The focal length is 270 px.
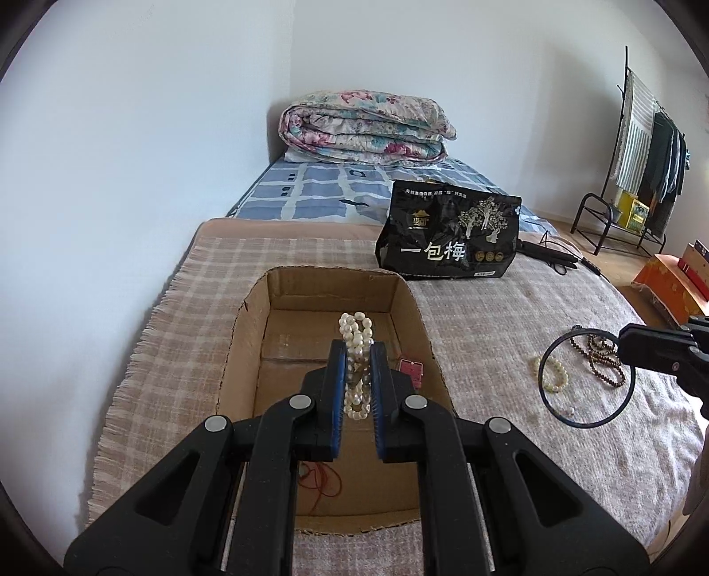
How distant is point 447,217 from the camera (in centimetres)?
38.2

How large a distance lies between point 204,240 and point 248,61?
1.900ft

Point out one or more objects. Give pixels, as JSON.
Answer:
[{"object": "plain white wall", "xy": [133, 146]}, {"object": "thin dark hoop", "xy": [550, 390]}]

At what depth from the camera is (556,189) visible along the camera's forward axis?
1660mm

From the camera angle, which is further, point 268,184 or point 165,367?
point 268,184

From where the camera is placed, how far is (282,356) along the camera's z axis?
0.276 metres

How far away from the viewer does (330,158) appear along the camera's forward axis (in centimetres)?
103.2

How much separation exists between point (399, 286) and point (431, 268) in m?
0.112

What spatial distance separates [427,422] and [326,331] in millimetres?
250

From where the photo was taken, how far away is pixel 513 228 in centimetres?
40.2

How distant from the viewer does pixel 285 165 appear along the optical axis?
1002 mm

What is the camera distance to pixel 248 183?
2.569 ft

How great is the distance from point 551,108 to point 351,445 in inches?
87.82

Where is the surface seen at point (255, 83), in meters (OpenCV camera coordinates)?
(-0.324, -0.635, 0.673)

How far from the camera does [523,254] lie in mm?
531

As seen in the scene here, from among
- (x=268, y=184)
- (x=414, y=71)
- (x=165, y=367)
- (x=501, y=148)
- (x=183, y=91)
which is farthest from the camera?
(x=501, y=148)

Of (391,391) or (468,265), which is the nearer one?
(391,391)

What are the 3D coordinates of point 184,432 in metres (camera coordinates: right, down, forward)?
(-0.163, 0.145, 0.190)
